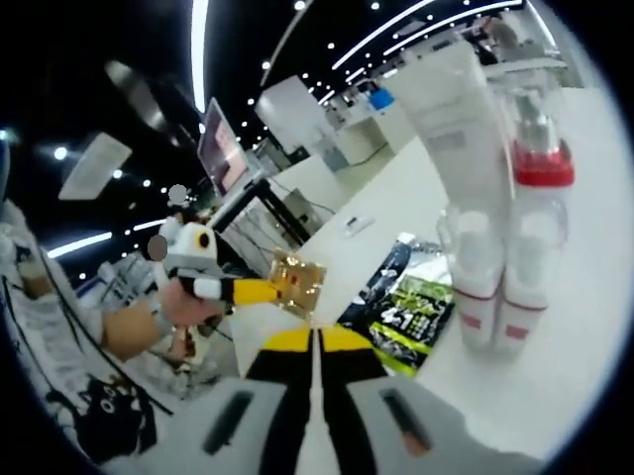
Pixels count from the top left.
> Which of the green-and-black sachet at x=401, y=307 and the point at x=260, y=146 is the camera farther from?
point at x=260, y=146
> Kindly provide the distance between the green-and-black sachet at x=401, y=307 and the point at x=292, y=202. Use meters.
1.95
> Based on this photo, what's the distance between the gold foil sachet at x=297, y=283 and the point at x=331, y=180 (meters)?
2.06
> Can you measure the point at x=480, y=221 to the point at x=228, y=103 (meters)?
4.52
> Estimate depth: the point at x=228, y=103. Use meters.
3.23
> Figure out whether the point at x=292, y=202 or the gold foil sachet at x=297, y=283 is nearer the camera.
gold foil sachet at x=297, y=283
